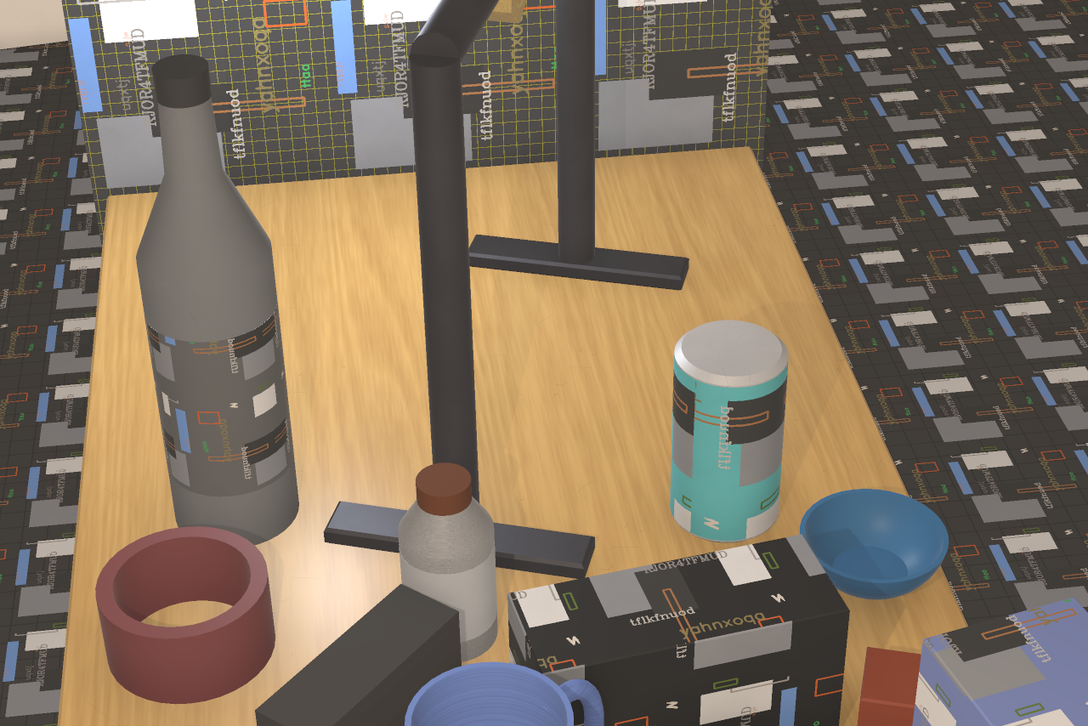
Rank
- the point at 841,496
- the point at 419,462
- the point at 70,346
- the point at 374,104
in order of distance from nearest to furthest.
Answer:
1. the point at 841,496
2. the point at 419,462
3. the point at 374,104
4. the point at 70,346

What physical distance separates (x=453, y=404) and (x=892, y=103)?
8.742 feet

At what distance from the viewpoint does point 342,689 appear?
103.5 centimetres

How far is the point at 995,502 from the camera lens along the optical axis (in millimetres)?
2703

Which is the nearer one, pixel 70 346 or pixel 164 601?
pixel 164 601

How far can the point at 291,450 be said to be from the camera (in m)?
1.212

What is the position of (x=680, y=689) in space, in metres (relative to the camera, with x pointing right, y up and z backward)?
(0.069, -0.166, -1.020)

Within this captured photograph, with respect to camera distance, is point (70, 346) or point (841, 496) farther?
point (70, 346)

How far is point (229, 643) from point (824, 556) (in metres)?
0.351

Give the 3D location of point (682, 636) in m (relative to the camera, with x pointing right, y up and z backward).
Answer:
(0.069, -0.137, -1.008)

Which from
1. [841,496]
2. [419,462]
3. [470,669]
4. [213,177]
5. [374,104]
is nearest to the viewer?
[470,669]

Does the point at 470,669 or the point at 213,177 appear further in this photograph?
the point at 213,177

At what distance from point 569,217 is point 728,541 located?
0.321 m

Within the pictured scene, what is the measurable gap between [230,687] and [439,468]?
0.551 ft

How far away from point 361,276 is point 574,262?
155 millimetres

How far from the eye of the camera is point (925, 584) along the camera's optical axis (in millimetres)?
1174

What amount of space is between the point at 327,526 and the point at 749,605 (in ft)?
0.976

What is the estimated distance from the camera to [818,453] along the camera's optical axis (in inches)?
50.34

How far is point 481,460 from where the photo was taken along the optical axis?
1.278m

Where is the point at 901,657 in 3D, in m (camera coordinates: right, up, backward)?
(0.189, -0.156, -1.063)

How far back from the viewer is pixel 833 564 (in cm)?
118.3

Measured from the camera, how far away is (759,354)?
1.155m

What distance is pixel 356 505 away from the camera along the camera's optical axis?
48.15 inches
